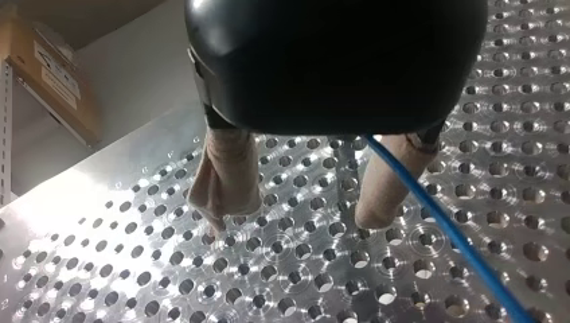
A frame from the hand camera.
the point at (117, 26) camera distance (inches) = 84.3
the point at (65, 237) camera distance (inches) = 10.1
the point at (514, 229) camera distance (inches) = 6.9
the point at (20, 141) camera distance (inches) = 49.6
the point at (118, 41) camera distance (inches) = 79.4
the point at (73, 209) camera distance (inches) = 10.7
